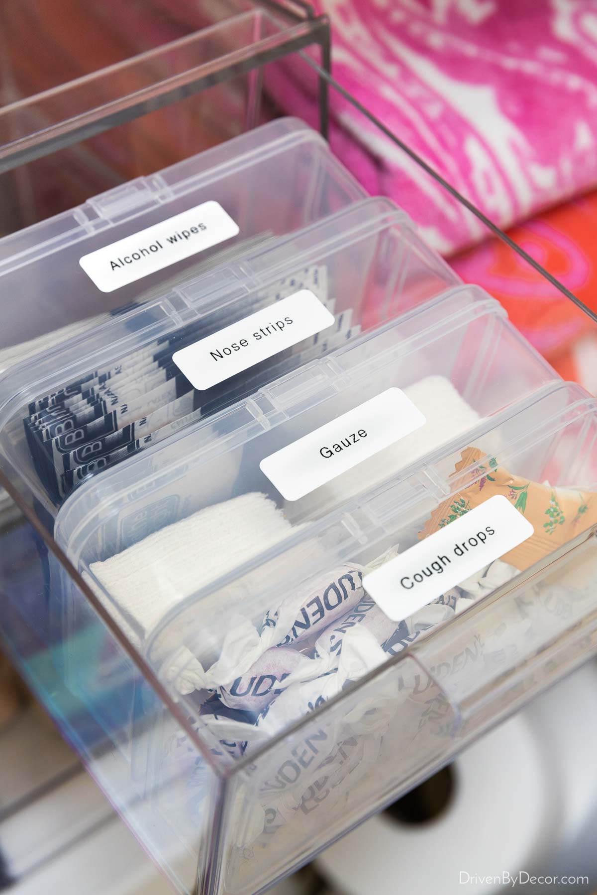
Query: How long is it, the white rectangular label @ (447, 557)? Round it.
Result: 4 centimeters
